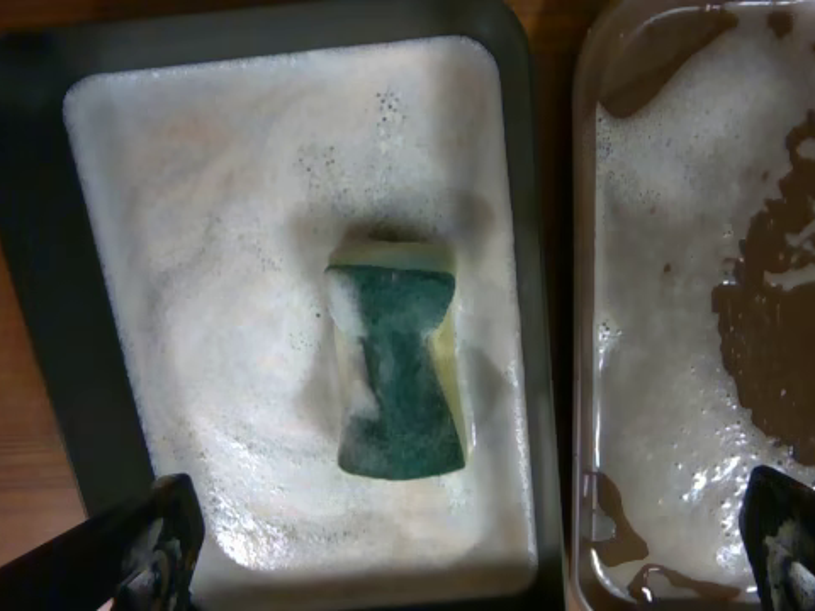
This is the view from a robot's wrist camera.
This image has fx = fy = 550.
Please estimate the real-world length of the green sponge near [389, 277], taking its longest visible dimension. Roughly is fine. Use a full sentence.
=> Along its longest axis, the green sponge near [389, 277] measures 0.09 m.
